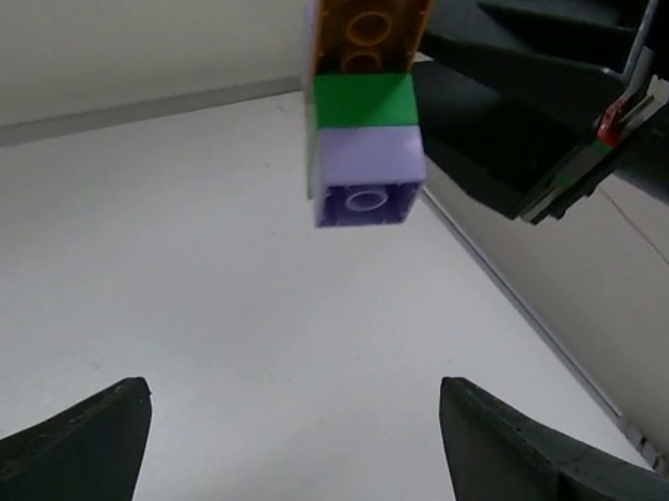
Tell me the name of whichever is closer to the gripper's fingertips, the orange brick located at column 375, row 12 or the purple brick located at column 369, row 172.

the purple brick

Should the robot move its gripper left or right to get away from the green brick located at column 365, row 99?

left

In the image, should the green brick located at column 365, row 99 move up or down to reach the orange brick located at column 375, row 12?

up

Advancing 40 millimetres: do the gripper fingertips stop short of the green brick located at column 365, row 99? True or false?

true

